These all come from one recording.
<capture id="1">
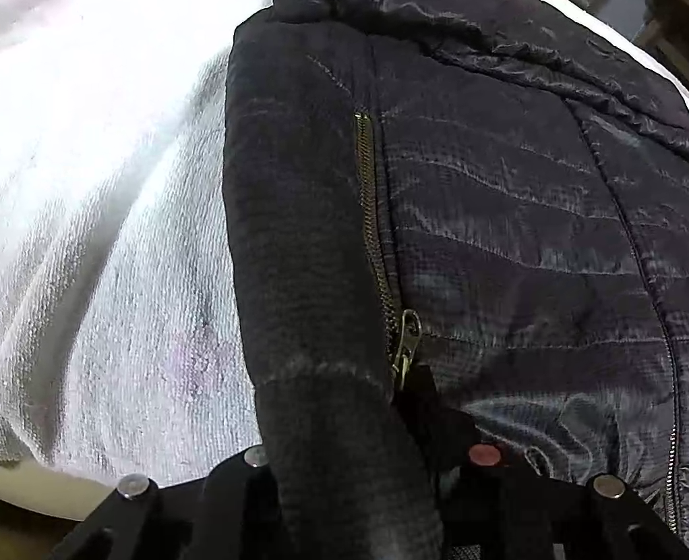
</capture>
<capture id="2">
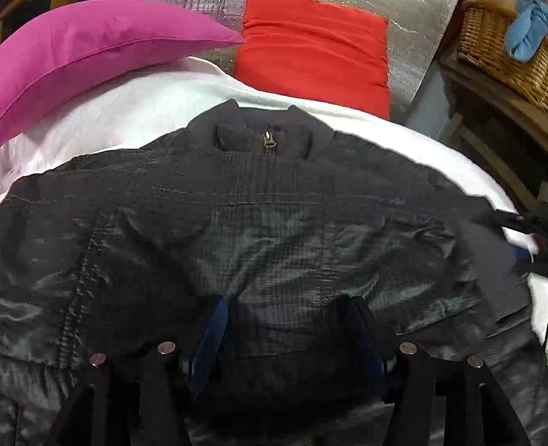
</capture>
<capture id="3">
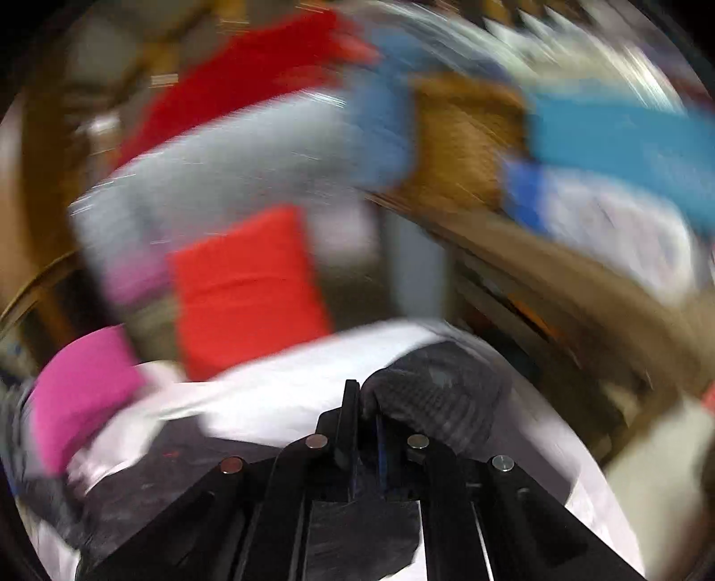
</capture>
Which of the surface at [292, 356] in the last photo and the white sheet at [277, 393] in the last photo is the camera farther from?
The surface at [292, 356] in the last photo
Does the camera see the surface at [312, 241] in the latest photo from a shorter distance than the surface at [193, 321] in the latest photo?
No
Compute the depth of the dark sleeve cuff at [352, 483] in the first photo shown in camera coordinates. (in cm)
7.3 cm
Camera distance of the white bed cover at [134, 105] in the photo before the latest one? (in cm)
24.1 cm
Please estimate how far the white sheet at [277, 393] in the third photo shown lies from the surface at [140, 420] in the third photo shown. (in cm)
31.8 cm
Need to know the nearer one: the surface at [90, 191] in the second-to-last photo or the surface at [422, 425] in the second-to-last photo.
The surface at [422, 425] in the second-to-last photo
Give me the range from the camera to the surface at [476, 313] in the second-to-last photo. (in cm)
10.8 cm
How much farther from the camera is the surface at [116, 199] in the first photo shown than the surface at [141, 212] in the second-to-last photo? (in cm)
3.9 cm
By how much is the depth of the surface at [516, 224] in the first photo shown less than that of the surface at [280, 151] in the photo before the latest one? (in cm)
3.5 cm
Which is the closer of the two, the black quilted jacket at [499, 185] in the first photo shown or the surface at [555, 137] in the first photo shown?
The black quilted jacket at [499, 185] in the first photo shown
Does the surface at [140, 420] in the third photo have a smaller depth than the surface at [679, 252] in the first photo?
No
